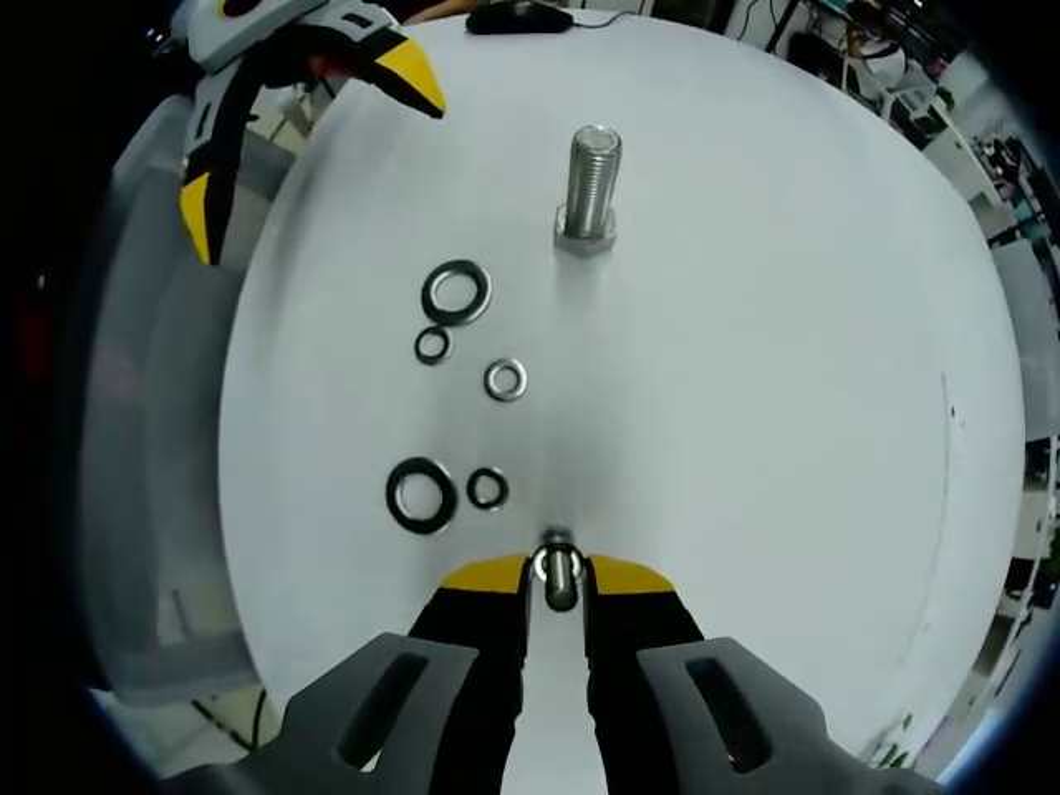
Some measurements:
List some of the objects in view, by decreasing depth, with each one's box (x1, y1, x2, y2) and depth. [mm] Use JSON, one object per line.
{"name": "metal washer", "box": [421, 260, 492, 326], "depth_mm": 162}
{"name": "metal washer", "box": [484, 358, 527, 402], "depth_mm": 157}
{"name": "metal washer", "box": [386, 457, 459, 535], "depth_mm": 151}
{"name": "large silver bolt", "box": [555, 126, 623, 257], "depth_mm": 145}

